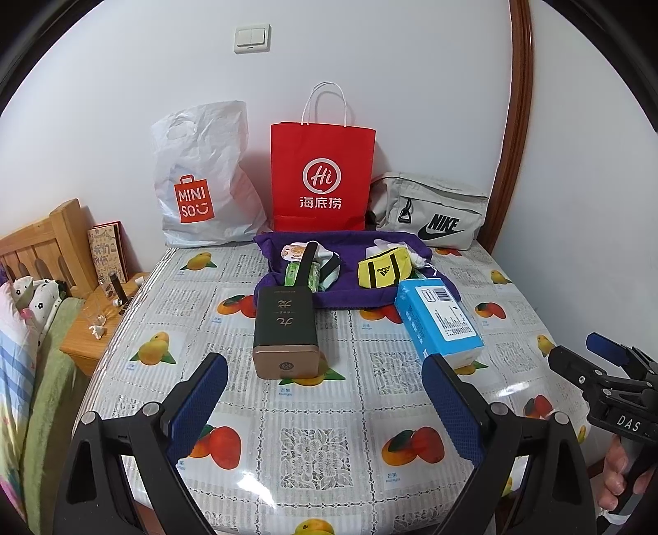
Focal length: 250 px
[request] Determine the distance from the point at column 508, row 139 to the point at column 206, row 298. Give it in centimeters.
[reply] Roughly 95.7 centimeters in a straight line.
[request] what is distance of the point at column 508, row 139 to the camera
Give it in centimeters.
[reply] Roughly 55.0 centimeters.
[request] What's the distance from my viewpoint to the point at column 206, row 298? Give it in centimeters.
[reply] It's about 42.0 centimeters away.
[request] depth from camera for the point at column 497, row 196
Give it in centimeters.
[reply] 67.3 centimeters.
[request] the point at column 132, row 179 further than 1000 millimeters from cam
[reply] No
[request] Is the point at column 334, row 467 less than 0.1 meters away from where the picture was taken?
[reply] No
